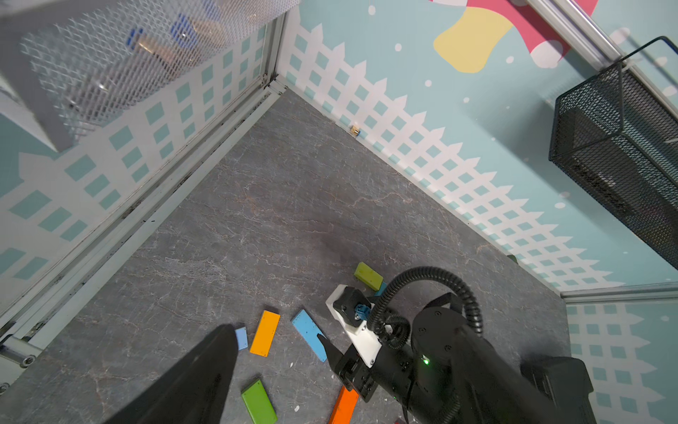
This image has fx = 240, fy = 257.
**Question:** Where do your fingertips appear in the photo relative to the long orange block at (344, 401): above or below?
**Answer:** above

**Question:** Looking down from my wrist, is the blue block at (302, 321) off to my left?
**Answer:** yes

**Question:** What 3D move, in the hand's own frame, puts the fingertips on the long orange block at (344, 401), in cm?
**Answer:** 0.5 centimetres right / 37.2 centimetres down / 15.7 centimetres forward

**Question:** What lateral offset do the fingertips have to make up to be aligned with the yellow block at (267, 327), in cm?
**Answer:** 12.4 centimetres left

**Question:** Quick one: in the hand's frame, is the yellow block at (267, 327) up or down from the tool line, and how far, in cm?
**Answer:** 25.7 centimetres down

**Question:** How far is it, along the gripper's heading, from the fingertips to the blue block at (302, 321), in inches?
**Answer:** about 8.9 inches

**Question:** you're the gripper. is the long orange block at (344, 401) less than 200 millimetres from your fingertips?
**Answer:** no

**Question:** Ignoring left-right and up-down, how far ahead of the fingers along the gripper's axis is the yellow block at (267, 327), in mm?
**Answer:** about 202 millimetres

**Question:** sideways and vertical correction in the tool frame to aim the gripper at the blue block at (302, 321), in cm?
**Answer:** 7.0 centimetres left / 27.5 centimetres down

